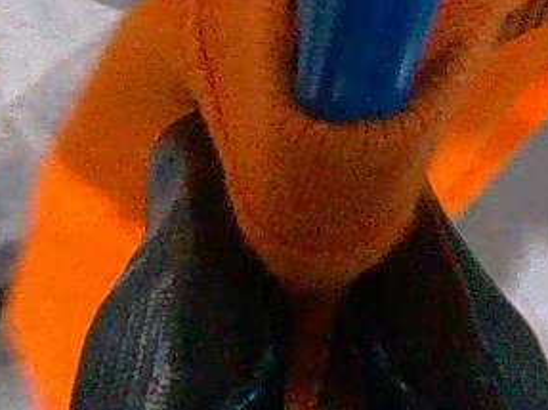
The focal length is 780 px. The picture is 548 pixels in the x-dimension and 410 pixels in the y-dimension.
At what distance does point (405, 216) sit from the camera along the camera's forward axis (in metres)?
0.064

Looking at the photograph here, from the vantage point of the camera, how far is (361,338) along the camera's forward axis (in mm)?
65

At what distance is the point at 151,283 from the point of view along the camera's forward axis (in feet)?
0.206

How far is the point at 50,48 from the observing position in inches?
31.36

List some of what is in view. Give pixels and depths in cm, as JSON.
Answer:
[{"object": "fabric", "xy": [270, 140], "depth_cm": 5.8}]

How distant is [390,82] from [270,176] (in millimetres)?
12

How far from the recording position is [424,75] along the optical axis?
6.2cm

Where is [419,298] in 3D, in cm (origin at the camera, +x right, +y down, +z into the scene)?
(1.1, 0.7, 6.3)

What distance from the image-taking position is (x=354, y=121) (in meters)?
0.057

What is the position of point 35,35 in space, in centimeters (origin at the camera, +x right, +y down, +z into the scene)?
(-25.8, -18.2, 79.7)

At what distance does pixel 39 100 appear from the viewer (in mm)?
778

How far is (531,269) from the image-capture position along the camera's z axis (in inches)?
33.73

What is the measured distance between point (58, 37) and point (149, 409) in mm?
801
